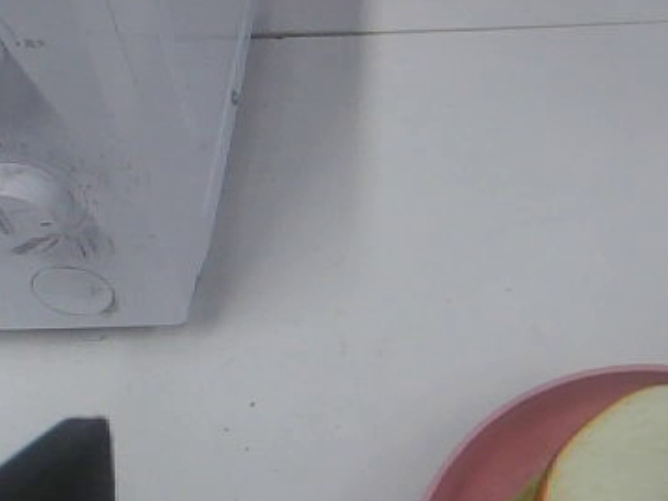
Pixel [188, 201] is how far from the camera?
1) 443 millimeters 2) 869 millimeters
1)
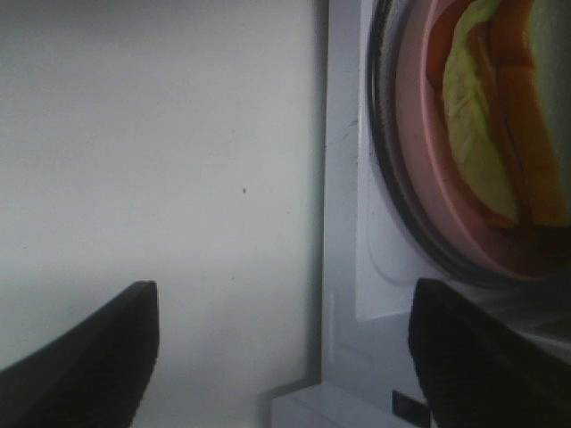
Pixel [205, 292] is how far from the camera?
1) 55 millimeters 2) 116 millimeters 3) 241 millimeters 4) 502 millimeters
3)
